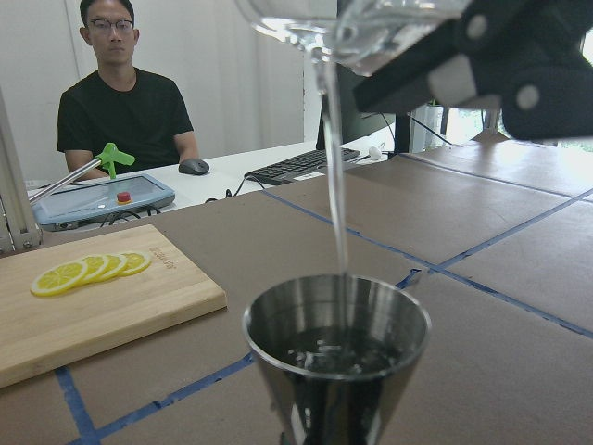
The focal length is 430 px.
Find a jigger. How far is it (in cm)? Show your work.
Location: (332, 399)
Edges: (256, 359), (417, 359)
Size in the image = 417 - 256 = 161 px
True size ≈ 3.7 cm
Distance = focal length · true size / size in the image = 430 · 3.7 / 161 = 9.9 cm
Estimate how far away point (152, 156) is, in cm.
169.1
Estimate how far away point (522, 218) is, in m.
0.669
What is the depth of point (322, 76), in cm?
12.7
